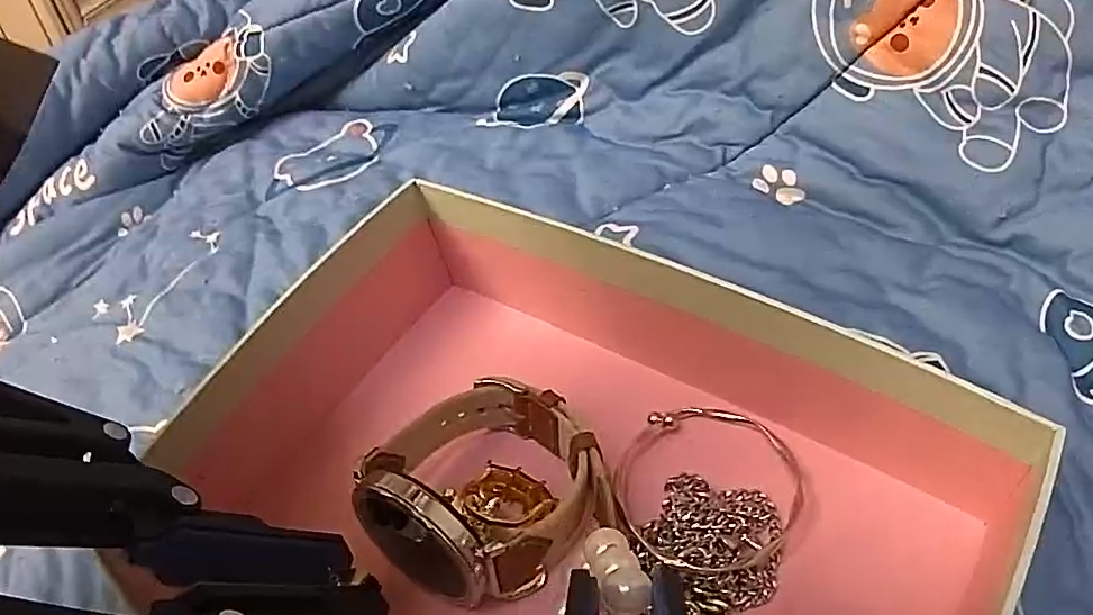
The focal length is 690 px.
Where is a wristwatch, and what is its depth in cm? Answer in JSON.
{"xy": [486, 540], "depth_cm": 15.8}
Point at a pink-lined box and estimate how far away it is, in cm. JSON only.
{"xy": [930, 473], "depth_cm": 17.1}
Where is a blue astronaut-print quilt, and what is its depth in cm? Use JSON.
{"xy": [999, 27], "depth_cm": 19.4}
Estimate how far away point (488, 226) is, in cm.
20.3
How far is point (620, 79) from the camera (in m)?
0.28
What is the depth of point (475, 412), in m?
0.20
